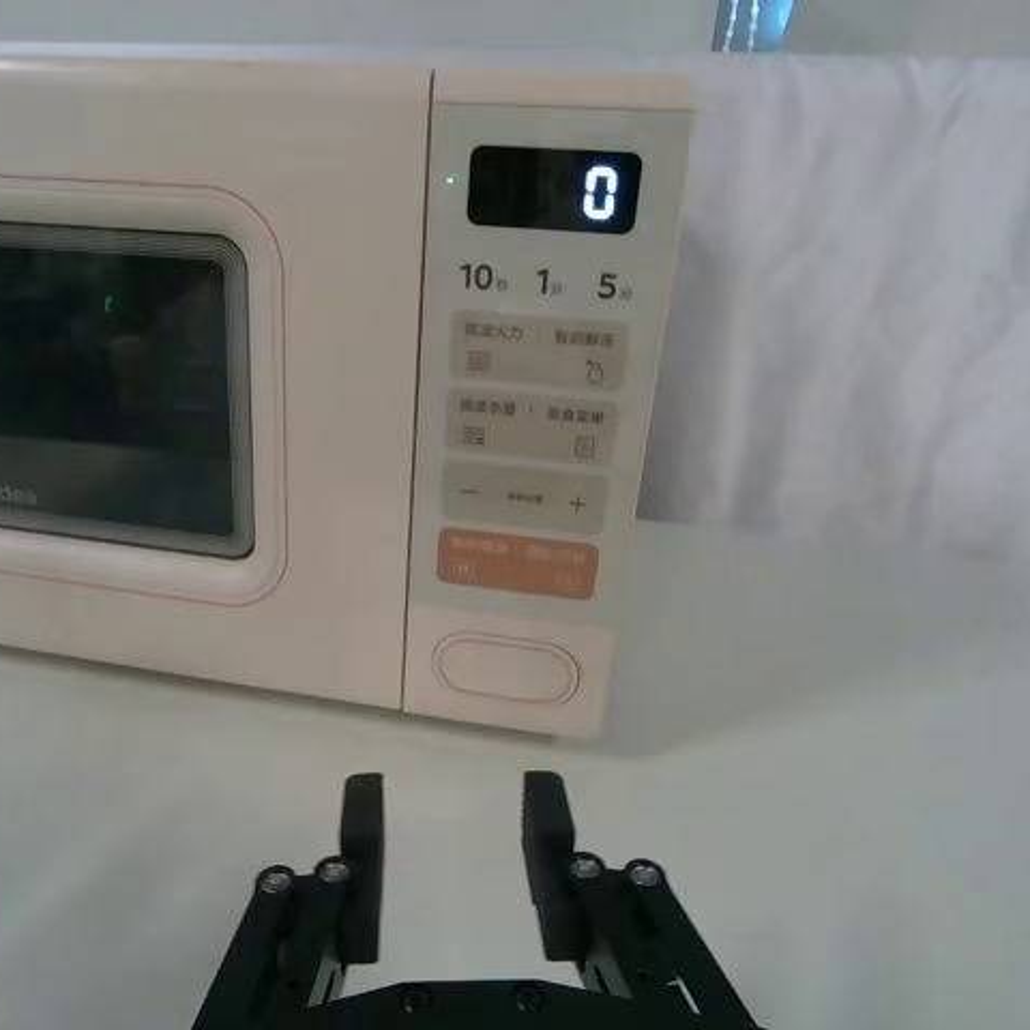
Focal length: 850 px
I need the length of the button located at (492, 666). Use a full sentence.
Based on the photo, the length of the button located at (492, 666) is estimated at 0.057 m.
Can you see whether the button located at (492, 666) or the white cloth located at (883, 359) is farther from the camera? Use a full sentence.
Of the button located at (492, 666) and the white cloth located at (883, 359), the one with the larger depth is the white cloth.
